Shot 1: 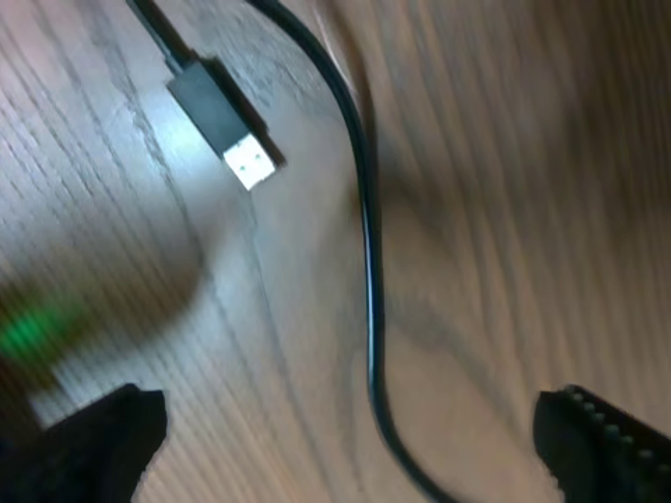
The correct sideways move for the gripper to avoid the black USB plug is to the right.
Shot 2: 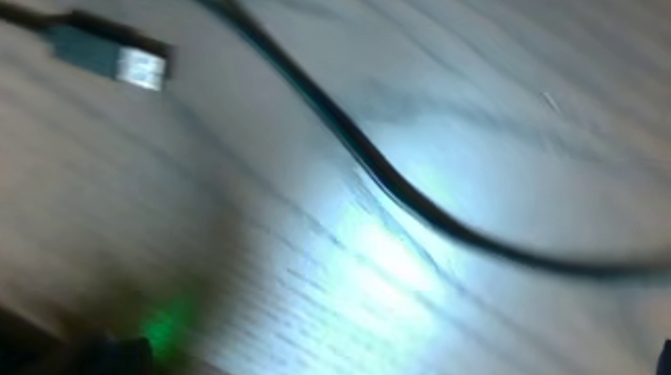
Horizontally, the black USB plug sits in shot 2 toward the left.
